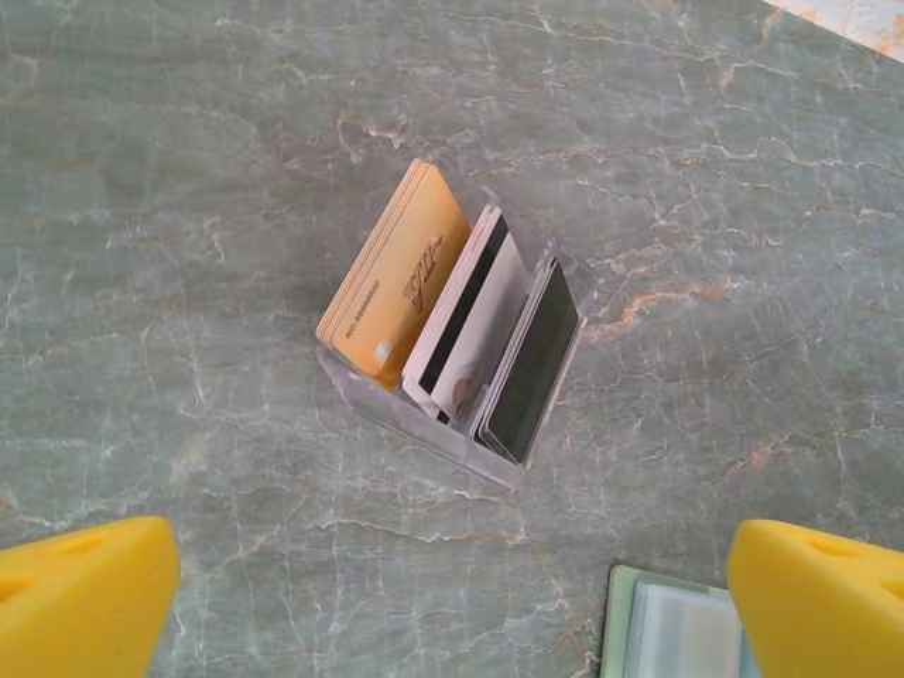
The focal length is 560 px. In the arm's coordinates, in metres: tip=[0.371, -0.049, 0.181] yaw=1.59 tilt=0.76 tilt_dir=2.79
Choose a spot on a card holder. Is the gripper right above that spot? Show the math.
Card holder: pixel (390, 410)
Going straight down, the gripper lands at: (335, 507)
Offset right in the picture ≈ 0.020 m
Offset up in the picture ≈ 0.041 m
Picture right, in the arm's axes = (cos(yaw), sin(yaw)) = (cos(1.59), sin(1.59)) = (-0.019, 1.000)
Picture up, in the arm's axes = (-sin(yaw), cos(yaw)) = (-1.000, -0.019)
Move = offset right × picture right + offset up × picture up = 0.020 × (-0.019, 1.000) + 0.041 × (-1.000, -0.019) = (-0.041, 0.019) m
Goal = tip + move = (0.371, -0.049) + (-0.041, 0.019) = (0.330, -0.030) m
Length of the move = √((-0.041)² + 0.019²) = 0.045 m
Lined up (within 0.02 m)? 0.045 ≥ 0.02, so no
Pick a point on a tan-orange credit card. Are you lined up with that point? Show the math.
Tan-orange credit card: pixel (382, 321)
Going straight down, the gripper lands at: (335, 507)
Offset right in the picture ≈ 0.009 m
Offset up in the picture ≈ 0.071 m
Picture right, in the arm's axes = (cos(yaw), sin(yaw)) = (cos(1.59), sin(1.59)) = (-0.019, 1.000)
Picture up, in the arm's axes = (-sin(yaw), cos(yaw)) = (-1.000, -0.019)
Move = offset right × picture right + offset up × picture up = 0.009 × (-0.019, 1.000) + 0.071 × (-1.000, -0.019) = (-0.071, 0.008) m
Goal = tip + move = (0.371, -0.049) + (-0.071, 0.008) = (0.300, -0.041) m
Length of the move = √((-0.071)² + 0.008²) = 0.071 m
Lined up (within 0.02 m)? 0.071 ≥ 0.02, so no
